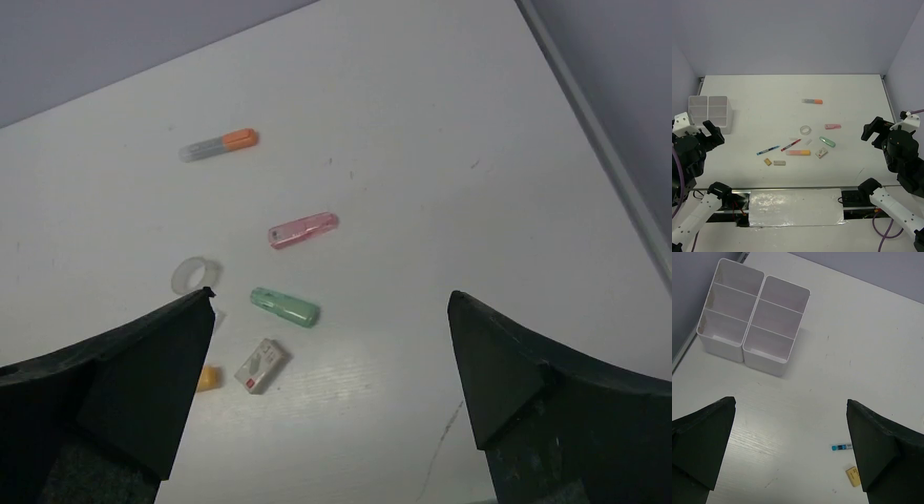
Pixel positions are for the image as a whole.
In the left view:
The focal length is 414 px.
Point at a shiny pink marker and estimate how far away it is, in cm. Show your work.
Position in the image: (302, 230)
Edges: (269, 240), (337, 218)
Apparent span = √((337 - 269)² + (240 - 218)²) = 71 px
Physical span ≈ 8.6 cm
Distance from the camera = focal length × physical span / apparent span = 414 × 8.6 / 71 = 50.1 cm
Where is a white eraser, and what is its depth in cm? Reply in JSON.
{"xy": [259, 363], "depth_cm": 44.7}
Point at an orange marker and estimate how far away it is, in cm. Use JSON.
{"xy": [218, 143], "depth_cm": 57.9}
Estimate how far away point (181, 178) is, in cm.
58.6
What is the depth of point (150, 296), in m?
0.53
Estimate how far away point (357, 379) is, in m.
0.43
